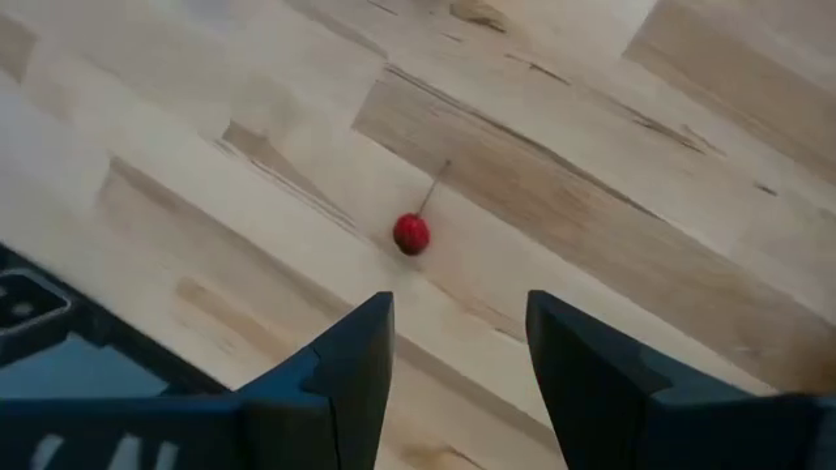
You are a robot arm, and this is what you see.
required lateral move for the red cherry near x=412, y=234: left
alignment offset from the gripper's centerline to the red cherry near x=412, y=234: left by 0.6 inches / down by 0.9 inches
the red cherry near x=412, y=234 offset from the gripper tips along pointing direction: 4.5 inches
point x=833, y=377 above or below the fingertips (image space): below
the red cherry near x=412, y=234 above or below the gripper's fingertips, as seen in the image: above
